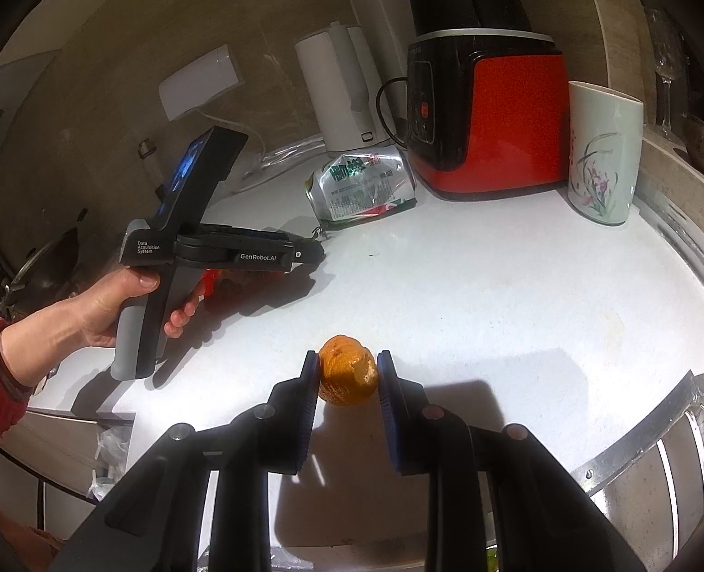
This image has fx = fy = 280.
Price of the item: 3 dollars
**How far is pixel (341,277) from me, looking through this camera? Roughly is fine.**
About 25 centimeters.

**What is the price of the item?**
The item costs 3 dollars.

**Find the depth of pixel (396,413). Roughly is fine.**
Its depth is about 8 centimeters.

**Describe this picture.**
A black gripper holds a small orange object over a white countertop, while a hand on the left holds another gripper device near a crumpled silver package, a white kettle, a red and black appliance and a pale green floral container.

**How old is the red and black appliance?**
Can't tell from the photo.

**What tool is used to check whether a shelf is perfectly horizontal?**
A spirit level.

